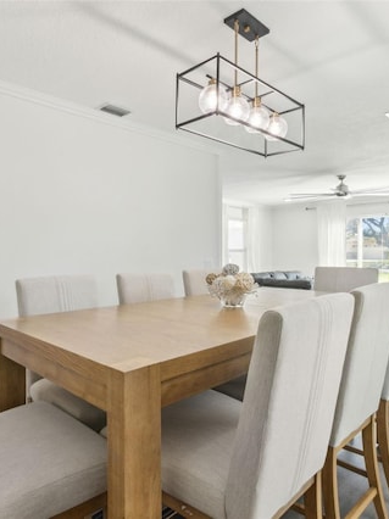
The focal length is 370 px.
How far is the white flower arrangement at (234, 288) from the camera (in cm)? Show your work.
Edge pixels: (208, 273), (241, 305)
True size ≈ 24.9 cm
Size in pixels = √((241 - 208)² + (305 - 273)²) = 46 px
Depth = focal length · true size / size in pixels = 370 · 24.9 / 46 = 200.3 cm
